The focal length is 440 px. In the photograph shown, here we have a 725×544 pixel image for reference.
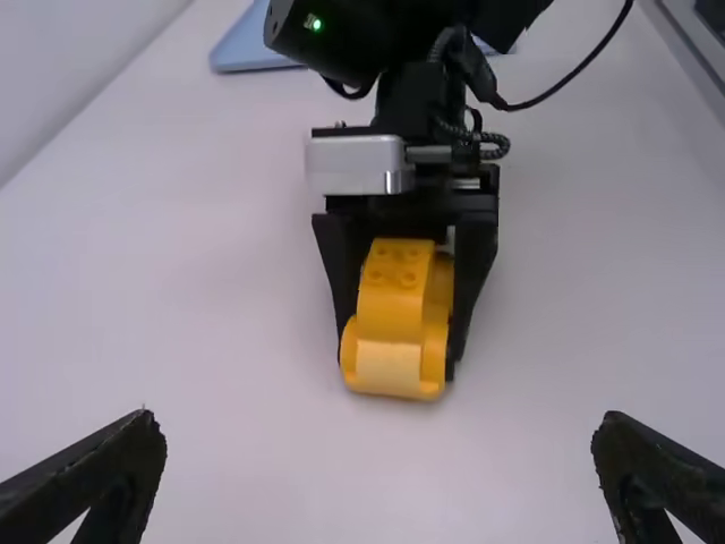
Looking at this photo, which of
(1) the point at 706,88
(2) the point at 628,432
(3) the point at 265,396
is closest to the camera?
(2) the point at 628,432

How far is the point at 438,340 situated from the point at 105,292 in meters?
0.252

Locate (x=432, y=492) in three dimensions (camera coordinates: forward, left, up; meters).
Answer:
(0.210, -0.029, -0.103)

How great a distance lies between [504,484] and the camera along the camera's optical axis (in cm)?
20.7

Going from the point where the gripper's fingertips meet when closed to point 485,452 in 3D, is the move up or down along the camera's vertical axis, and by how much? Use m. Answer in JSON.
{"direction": "down", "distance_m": 0.053}

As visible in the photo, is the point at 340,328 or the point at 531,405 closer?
the point at 531,405

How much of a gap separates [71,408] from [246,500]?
0.432 ft

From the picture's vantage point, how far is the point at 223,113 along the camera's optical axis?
1.558ft

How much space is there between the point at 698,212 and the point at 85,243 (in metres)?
0.467

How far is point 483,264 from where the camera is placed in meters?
0.224

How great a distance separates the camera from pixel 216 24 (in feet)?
2.158

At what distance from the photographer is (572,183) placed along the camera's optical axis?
13.10 inches

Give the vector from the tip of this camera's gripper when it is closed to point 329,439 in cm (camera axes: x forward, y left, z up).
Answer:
(13.8, 2.3, -5.1)

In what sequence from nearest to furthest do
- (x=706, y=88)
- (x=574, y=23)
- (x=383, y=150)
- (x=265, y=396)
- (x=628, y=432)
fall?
(x=628, y=432) → (x=383, y=150) → (x=265, y=396) → (x=706, y=88) → (x=574, y=23)

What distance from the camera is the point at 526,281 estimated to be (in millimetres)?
281

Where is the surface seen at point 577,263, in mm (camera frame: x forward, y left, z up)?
(285, -132, 8)

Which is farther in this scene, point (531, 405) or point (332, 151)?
point (531, 405)

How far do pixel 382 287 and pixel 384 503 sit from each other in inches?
4.07

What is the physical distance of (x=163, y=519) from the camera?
217 millimetres

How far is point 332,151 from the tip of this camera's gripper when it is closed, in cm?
12.9

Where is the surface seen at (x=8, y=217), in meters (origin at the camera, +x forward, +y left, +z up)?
(0.405, 0.337, 0.055)

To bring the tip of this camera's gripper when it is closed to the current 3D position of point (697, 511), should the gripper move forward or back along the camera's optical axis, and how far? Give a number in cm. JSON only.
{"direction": "back", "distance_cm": 2.9}

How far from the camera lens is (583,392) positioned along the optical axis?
0.231 m

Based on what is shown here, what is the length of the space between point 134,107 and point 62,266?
0.257m

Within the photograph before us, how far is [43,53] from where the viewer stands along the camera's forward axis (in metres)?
0.513

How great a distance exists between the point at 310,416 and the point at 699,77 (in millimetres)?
439

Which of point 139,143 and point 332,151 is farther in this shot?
point 139,143
